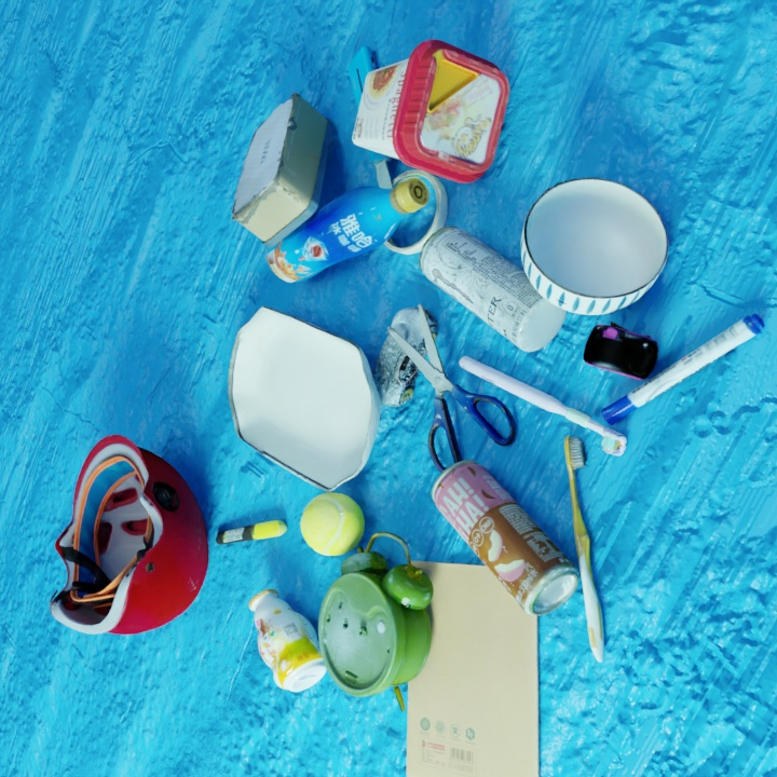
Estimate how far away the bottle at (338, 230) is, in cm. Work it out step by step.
Edge pixels: (268, 266), (428, 186)
Physical size across the view ≈ 18.6 cm
Size in the image = √((428 − 268)² + (266 − 186)²) = 179 px
Focal length ≈ 990 px
Distance = focal length × physical size ÷ size in the image = 990 × 18.6 ÷ 179 = 102.9 cm
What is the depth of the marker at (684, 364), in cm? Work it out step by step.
Edge pixels: (604, 421), (761, 319)
Physical size across the view ≈ 15.0 cm
Size in the image = √((761 − 604)² + (421 − 319)²) = 187 px
Distance = focal length × physical size ÷ size in the image = 990 × 15.0 ÷ 187 = 79.4 cm
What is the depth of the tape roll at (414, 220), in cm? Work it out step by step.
Edge pixels: (414, 169), (414, 255)
Physical size across the view ≈ 8.8 cm
Size in the image = 255 − 169 = 86 px
Distance = focal length × physical size ÷ size in the image = 990 × 8.8 ÷ 86 = 101.3 cm
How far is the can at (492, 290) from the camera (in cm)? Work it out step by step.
Edge pixels: (429, 239), (556, 335)
Physical size across the view ≈ 14.7 cm
Size in the image = √((556 − 429)² + (335 − 239)²) = 159 px
Distance = focal length × physical size ÷ size in the image = 990 × 14.7 ÷ 159 = 91.5 cm
